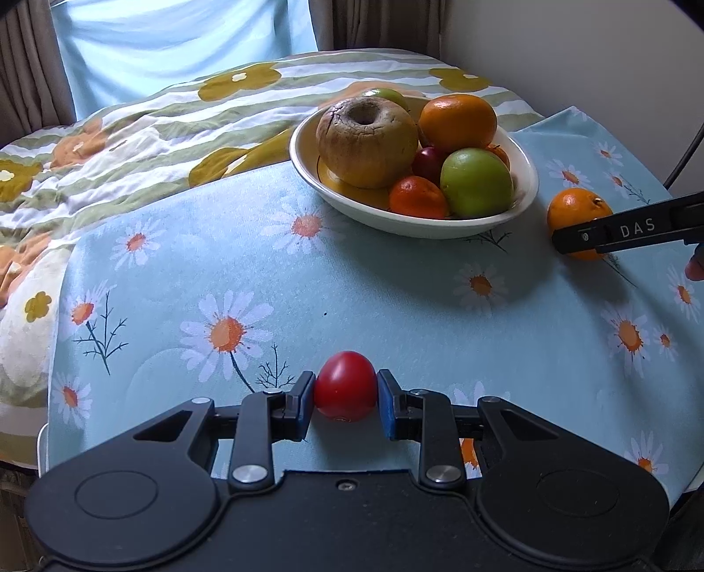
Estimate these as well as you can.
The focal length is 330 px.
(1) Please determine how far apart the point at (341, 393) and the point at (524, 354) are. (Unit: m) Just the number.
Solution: 0.117
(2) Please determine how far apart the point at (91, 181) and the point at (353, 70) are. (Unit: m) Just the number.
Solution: 0.829
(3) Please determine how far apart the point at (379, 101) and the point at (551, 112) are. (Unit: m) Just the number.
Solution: 1.013
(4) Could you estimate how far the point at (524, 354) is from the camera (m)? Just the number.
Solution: 0.176
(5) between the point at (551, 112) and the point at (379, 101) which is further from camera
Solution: point at (551, 112)
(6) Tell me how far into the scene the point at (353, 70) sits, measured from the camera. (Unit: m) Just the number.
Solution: 0.839
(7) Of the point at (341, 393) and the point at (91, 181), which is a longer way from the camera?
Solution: point at (91, 181)
